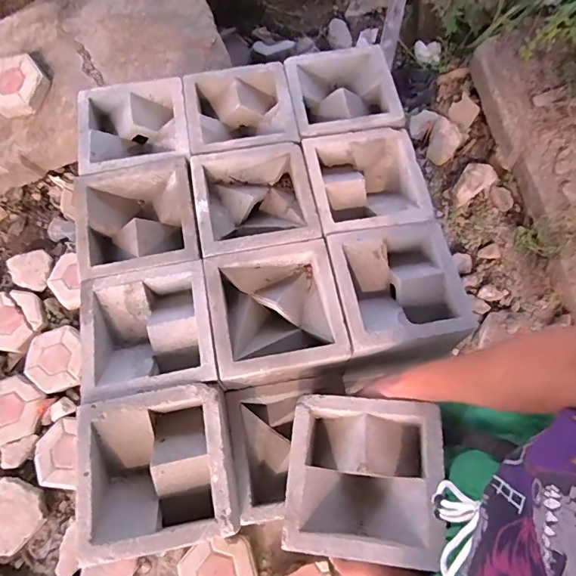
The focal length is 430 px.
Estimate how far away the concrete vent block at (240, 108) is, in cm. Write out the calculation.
Opposite edges: (186, 115), (291, 101)
Physical span ~ 20.6 cm
Apparent span = sqrt((291 - 186)**2 + (115 - 101)**2) = 106 px
Depth = focal length * physical span / apparent span = 430 * 20.6 / 106 = 83.6 cm
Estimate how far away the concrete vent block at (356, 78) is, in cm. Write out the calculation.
Opposite edges: (292, 101), (395, 87)
Physical span ~ 20.4 cm
Apparent span = sqrt((395 - 292)**2 + (101 - 87)**2) = 104 px
Depth = focal length * physical span / apparent span = 430 * 20.4 / 104 = 84.3 cm
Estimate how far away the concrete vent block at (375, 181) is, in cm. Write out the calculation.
Opposite edges: (311, 187), (421, 172)
Physical span ~ 20.3 cm
Apparent span = sqrt((421 - 311)**2 + (187 - 172)**2) = 111 px
Depth = focal length * physical span / apparent span = 430 * 20.3 / 111 = 78.6 cm
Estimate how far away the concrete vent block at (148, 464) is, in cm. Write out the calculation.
Opposite edges: (159, 389), (159, 553)
Physical span ~ 22.7 cm
Apparent span = 553 - 389 = 164 px
Depth = focal length * physical span / apparent span = 430 * 22.7 / 164 = 59.5 cm
